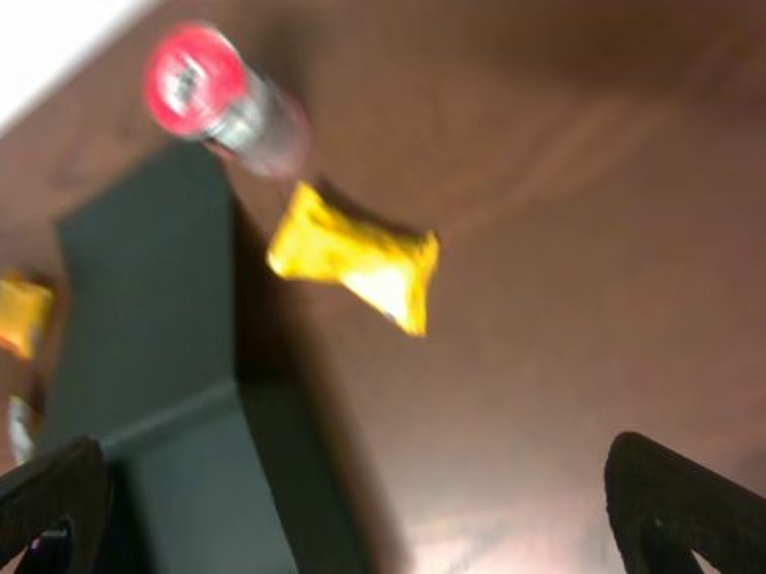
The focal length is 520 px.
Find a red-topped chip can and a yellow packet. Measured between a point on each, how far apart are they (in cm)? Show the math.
Red-topped chip can: at (219, 106), depth ≈ 32.2 cm
Yellow packet: at (329, 247), depth ≈ 35.2 cm
Difference in the image plane ≈ 11.0 cm
Depth difference = 35.2 − 32.2 = 3.0 cm
Straight-line distance = √(difference in the image plane² + depth difference²) = √(11.0² + 3.0²) = 11.4 cm
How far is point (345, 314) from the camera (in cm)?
38.0
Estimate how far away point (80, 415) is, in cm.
38.2
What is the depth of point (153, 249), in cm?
45.5
